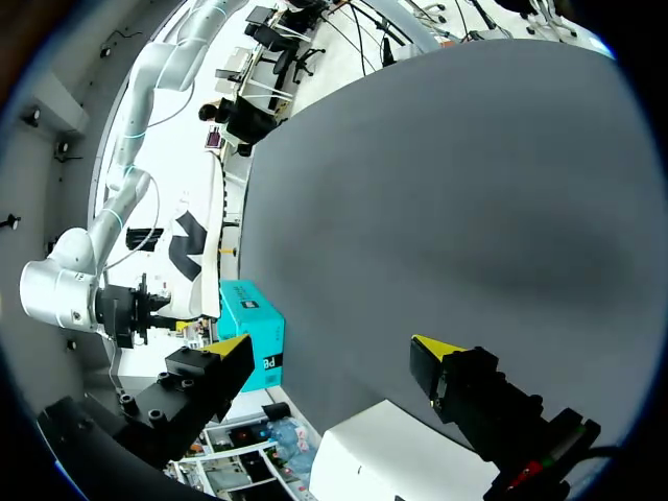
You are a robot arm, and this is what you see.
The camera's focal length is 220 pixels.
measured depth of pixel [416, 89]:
0.300 m.
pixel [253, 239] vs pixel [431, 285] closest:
Pixel [431, 285].
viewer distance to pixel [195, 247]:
0.290 m.
